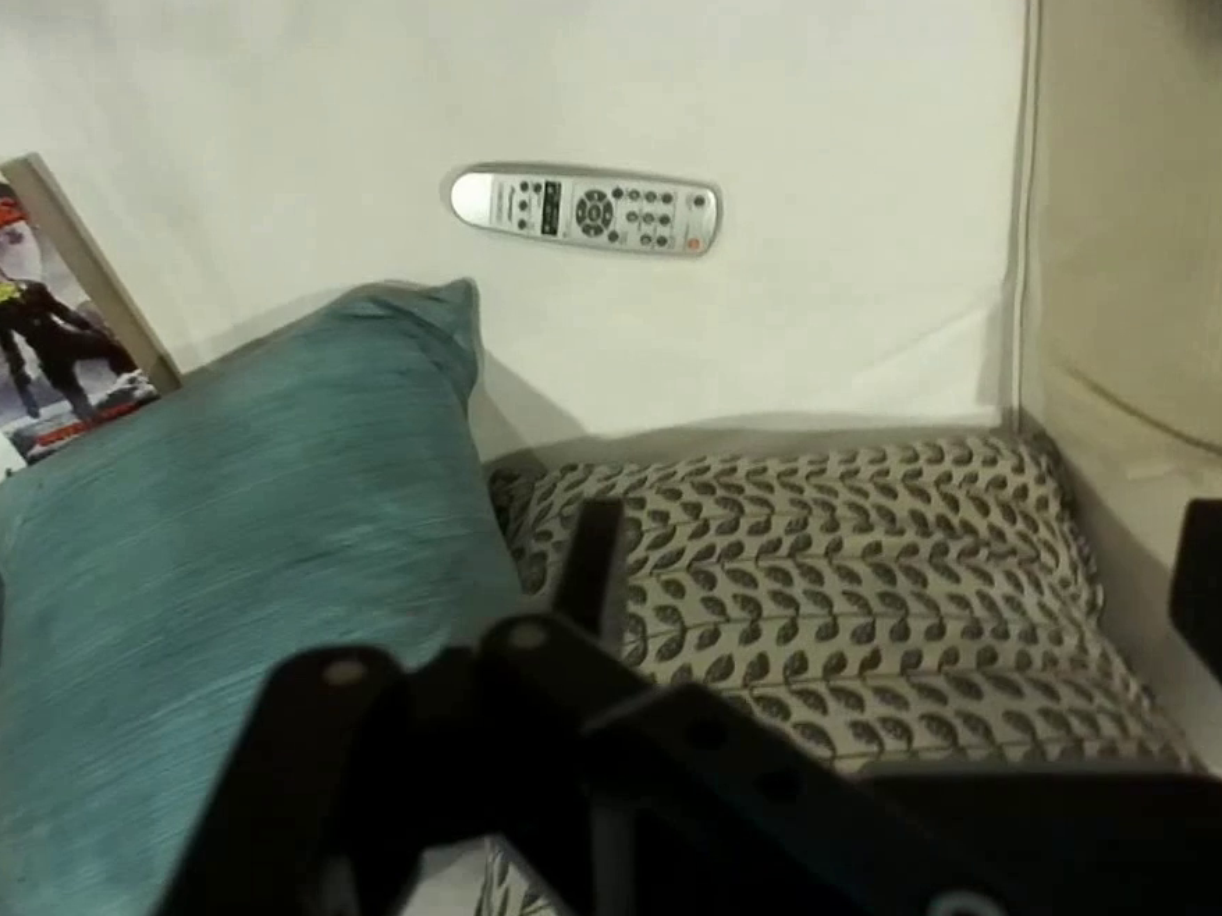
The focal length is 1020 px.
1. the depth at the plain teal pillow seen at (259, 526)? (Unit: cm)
56.8 cm
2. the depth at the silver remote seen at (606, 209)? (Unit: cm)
64.8 cm
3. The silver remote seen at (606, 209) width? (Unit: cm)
4.6 cm
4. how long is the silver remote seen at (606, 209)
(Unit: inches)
6.7 in
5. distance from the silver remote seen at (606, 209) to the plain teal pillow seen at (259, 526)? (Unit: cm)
28.0 cm
